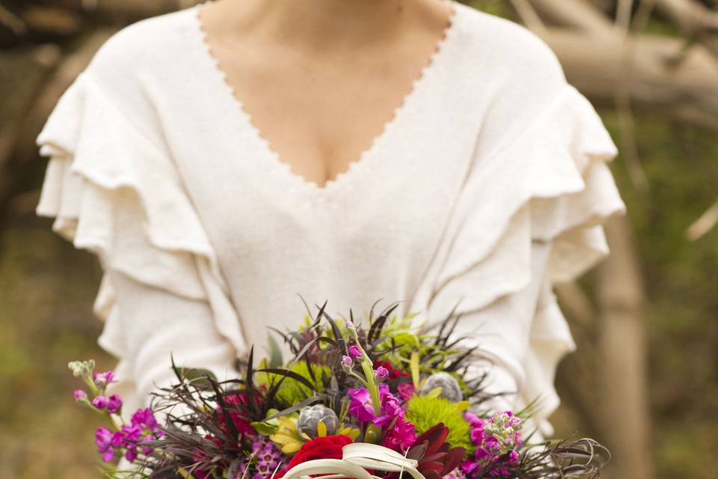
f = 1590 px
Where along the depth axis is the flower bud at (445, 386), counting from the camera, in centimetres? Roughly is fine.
Approx. 127 cm.
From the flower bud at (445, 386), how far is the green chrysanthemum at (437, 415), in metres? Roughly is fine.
Approx. 0.05 m.
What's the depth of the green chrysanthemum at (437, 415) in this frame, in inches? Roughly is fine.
Approx. 48 in.
